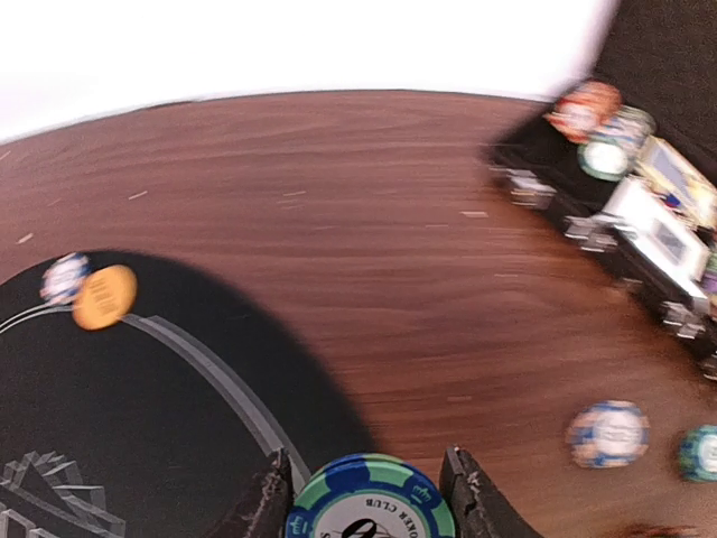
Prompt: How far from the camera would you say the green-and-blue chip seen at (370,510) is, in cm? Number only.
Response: 7.4

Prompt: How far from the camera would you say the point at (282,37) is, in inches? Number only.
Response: 12.8

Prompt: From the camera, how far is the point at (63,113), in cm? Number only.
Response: 36.7

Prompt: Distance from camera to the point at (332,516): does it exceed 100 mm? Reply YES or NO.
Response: NO

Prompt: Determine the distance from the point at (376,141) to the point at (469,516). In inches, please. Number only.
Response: 11.6

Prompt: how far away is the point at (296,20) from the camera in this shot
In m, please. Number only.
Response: 0.310

